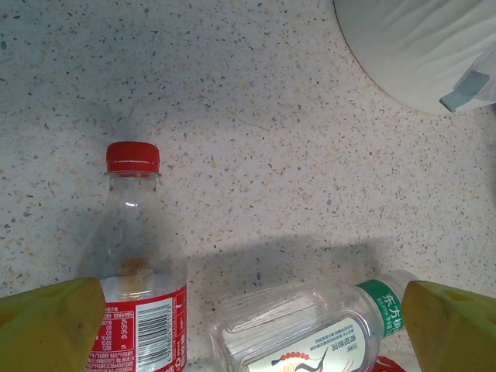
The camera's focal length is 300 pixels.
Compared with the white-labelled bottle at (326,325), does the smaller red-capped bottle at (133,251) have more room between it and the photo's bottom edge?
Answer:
yes
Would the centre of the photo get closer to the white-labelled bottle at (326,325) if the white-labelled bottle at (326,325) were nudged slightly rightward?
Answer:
no
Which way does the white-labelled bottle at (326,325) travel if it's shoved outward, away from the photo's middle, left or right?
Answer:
right
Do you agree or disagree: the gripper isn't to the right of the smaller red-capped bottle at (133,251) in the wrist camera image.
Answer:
disagree
